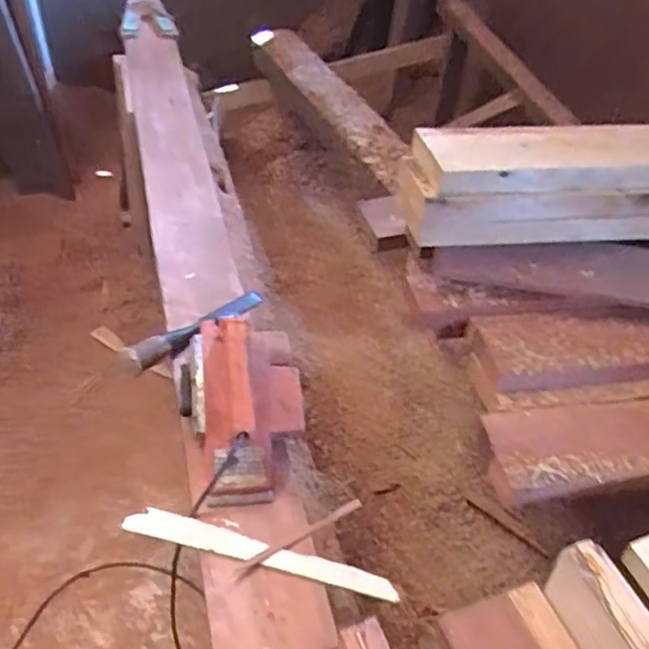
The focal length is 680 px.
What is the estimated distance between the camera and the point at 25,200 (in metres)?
2.08

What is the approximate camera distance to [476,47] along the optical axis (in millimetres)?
2159

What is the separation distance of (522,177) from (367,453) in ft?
1.77

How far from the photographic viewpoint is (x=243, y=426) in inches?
28.84

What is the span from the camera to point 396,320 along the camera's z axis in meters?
1.35

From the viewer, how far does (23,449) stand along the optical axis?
165.4 centimetres

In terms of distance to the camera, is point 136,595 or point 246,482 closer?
point 246,482

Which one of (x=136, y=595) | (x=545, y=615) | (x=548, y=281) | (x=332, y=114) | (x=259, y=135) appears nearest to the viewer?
(x=545, y=615)

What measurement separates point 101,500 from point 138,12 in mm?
1380

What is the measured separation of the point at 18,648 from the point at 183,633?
31.9 centimetres

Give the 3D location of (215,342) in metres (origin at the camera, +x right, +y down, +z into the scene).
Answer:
(-0.133, 0.022, 0.827)

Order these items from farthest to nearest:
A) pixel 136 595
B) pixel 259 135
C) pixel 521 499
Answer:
1. pixel 259 135
2. pixel 136 595
3. pixel 521 499

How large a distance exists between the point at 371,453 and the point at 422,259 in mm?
343

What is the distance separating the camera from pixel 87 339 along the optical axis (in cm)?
186.0

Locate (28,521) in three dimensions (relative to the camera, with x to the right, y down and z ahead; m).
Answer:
(-0.671, 0.445, 1.535)

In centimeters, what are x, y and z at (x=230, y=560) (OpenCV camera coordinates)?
(-10.2, 25.5, 73.1)

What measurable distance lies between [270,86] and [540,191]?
4.333 feet

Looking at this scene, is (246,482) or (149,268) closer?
(246,482)

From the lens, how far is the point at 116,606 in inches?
54.83

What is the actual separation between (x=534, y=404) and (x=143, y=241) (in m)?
1.52

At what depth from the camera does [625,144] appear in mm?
892

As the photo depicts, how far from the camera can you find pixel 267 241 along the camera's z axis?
1.67 meters

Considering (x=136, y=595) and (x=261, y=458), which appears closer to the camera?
(x=261, y=458)
